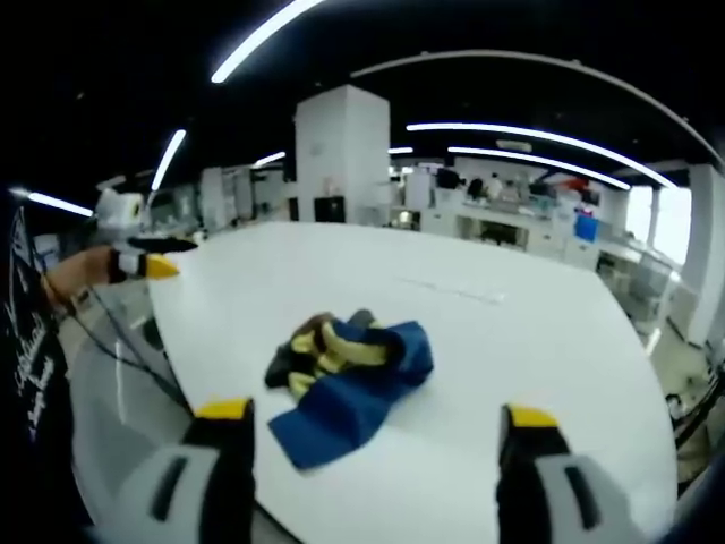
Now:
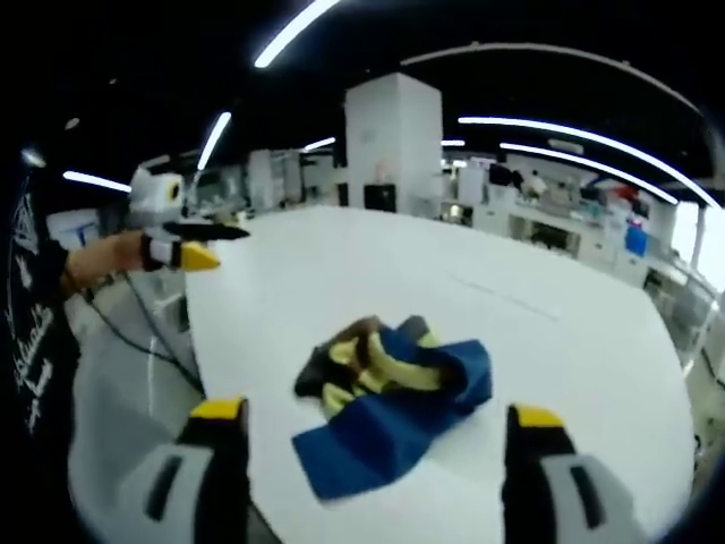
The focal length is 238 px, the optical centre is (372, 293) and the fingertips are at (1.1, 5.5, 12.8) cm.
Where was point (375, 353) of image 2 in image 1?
[329, 339]
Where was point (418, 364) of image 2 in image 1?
[365, 342]
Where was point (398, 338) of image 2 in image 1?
[348, 327]
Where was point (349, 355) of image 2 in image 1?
[308, 344]
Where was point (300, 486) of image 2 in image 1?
[280, 462]
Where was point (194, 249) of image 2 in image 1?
[158, 260]
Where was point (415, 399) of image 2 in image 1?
[368, 374]
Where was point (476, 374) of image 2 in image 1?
[413, 346]
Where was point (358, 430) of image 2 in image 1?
[323, 407]
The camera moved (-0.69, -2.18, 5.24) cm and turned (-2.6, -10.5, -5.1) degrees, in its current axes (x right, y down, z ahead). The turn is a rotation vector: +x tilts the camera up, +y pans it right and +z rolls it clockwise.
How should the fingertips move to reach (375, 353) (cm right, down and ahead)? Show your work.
Match in image 1: (329, 339)
Lens distortion: small
With the camera's turn undone = (329, 339) rotated by (2.6, 10.5, 5.1) degrees = (370, 325)
Shift in y = 325 - 353 = -28 px
Pixels from centre = 325 - 293 = 32 px
Depth = (focal length * move down - pixels from centre * move ahead) / shift = (238 * (-2.18) - 32 * 5.24) / (-28) = (-518.84 - 167.68) / (-28) = -686.52 / (-28) = 24.5 cm
Right of the camera = (x - centre x) * depth / focal length = (375 - 372) * 24.5 / 238 = 0.3 cm
Down from the camera = (y - centre y) * depth / focal length = (353 - 293) * 24.5 / 238 = 6.2 cm
Offset = (right, down, depth) - fingertips = (0.3, 6.2, 24.5) - (1.1, 5.5, 12.8) = (-0.8, 0.7, 11.7) cm
Between the fingers? no
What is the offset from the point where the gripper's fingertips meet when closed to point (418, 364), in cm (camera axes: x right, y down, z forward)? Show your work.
Match in image 1: (365, 342)
Lens distortion: small
With the camera's turn undone = (365, 342) rotated by (2.6, 10.5, 5.1) degrees = (405, 332)
Shift in y = 332 - 364 = -32 px
Pixels from centre = 332 - 293 = 39 px
Depth = (focal length * move down - pixels from centre * move ahead) / shift = (238 * (-2.18) - 39 * 5.24) / (-32) = (-518.84 - 204.36) / (-32) = -723.2 / (-32) = 22.6 cm
Right of the camera ~ 4.5 cm
Down from the camera ~ 7.0 cm
Offset = (right, down, depth) - fingertips = (4.5, 7.0, 22.6) - (1.1, 5.5, 12.8) = (3.4, 1.5, 9.8) cm
Between the fingers? no
